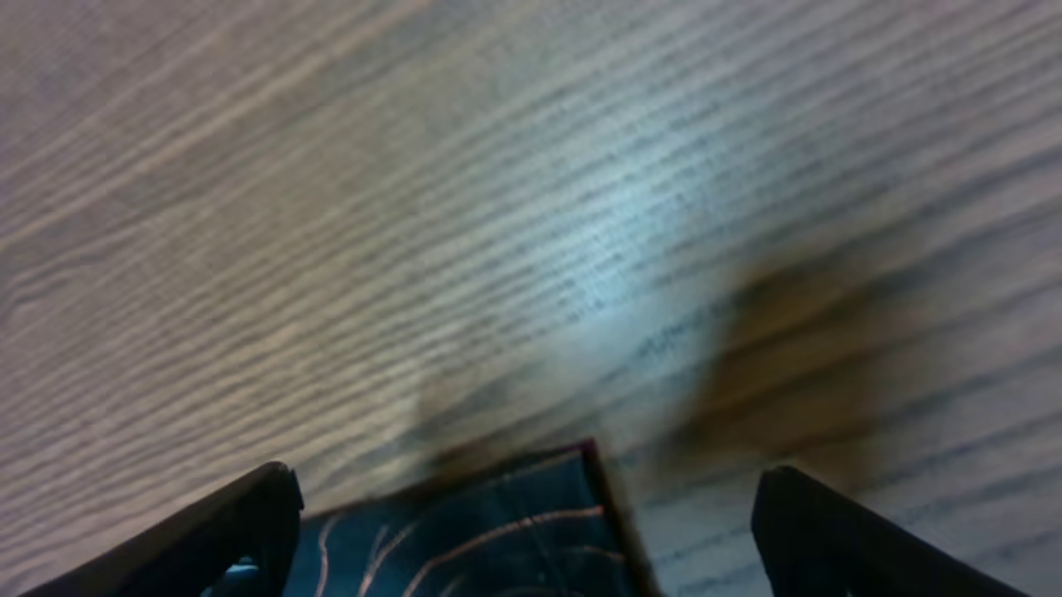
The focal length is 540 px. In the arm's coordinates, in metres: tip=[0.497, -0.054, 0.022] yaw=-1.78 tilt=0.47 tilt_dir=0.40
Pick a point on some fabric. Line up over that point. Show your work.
Fabric: pixel (510, 533)
Spot straight below the gripper: (559, 447)
Error right in the image ≈ -0.011 m
Error up in the image ≈ -0.021 m
Image right, in the arm's axes = (cos(yaw), sin(yaw)) = (cos(-1.78), sin(-1.78)) = (-0.208, -0.978)
Image up, in the arm's axes = (-sin(yaw), cos(yaw)) = (0.978, -0.208)
Move = error right × image right + error up × image up = -0.011 × (-0.208, -0.978) + (-0.021) × (0.978, -0.208) = (-0.018, 0.015) m
Target = tip + move = (0.497, -0.054) + (-0.018, 0.015) = (0.479, -0.039) m
Distance to move = √((-0.018)² + 0.015²) = 0.023 m
Lined up before moving (within 0.02 m)? 0.023 ≥ 0.02, so no
